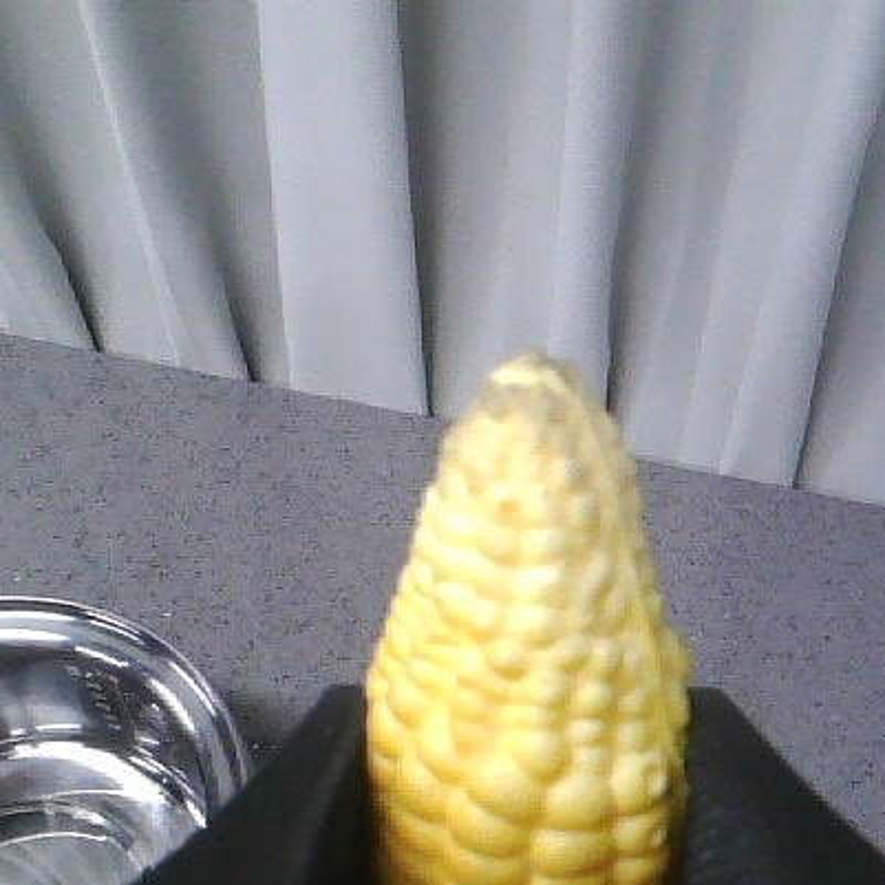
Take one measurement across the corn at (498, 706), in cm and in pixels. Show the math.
True span ≈ 3.1 cm
Edge pixels: (371, 706), (685, 708)
Span in pixels = √((685 - 371)² + (708 - 706)²) = 314 px
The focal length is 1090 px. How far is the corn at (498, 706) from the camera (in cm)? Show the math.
Depth = focal length × true span / span in pixels = 1090 × 3.1 / 314 = 10.8 cm
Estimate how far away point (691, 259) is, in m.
0.618
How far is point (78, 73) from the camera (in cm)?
64.3
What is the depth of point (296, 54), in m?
0.567
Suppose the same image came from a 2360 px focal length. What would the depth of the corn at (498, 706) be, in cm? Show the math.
Depth = focal length × true span / span in pixels = 2360 × 3.1 / 314 = 23.3 cm
